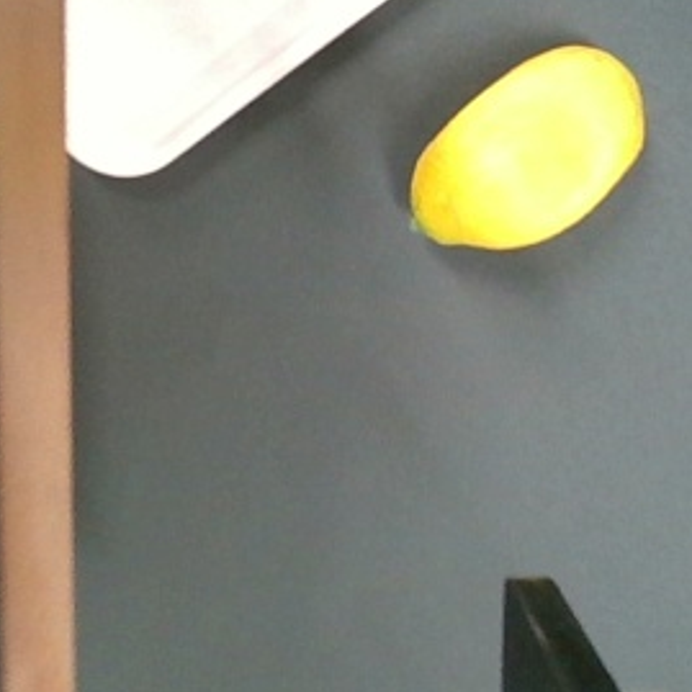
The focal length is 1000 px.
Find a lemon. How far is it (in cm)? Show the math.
Pixel: (523, 163)
Edges: (444, 242), (622, 64)
Size in the image = √((622 - 444)² + (242 - 64)²) = 252 px
True size ≈ 8.2 cm
Depth = focal length · true size / size in the image = 1000 · 8.2 / 252 = 32.5 cm
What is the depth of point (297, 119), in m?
0.382
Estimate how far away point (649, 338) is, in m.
0.363
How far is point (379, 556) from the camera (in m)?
0.411
